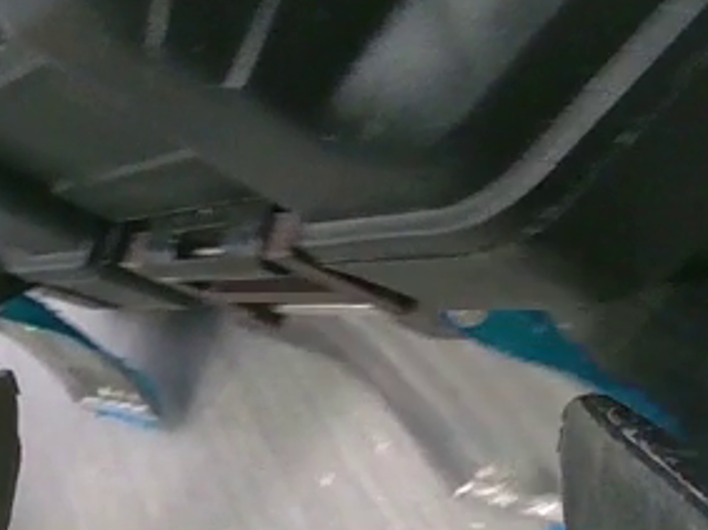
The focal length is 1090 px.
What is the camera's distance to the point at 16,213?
190 mm

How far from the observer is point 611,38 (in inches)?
3.97

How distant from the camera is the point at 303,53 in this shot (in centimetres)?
10.4

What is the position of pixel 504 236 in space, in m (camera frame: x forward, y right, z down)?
(0.111, 0.015, -0.003)

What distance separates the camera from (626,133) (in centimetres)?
10.4

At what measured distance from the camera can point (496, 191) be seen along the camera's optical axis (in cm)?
11.0

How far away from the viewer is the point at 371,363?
299mm

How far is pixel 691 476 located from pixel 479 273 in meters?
0.031

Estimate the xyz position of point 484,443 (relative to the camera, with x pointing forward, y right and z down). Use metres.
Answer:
(0.254, 0.030, 0.042)

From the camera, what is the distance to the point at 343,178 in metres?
0.116

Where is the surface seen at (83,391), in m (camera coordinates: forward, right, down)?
(0.404, -0.102, 0.048)

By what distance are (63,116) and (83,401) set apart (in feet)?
0.881

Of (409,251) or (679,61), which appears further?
(409,251)

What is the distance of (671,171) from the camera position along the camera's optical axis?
0.355 ft

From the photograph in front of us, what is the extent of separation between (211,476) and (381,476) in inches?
3.40

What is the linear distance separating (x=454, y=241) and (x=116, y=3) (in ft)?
0.138

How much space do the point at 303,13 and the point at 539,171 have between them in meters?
0.027

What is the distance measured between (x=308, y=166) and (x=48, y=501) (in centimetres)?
36.1

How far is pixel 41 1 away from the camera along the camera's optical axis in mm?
100
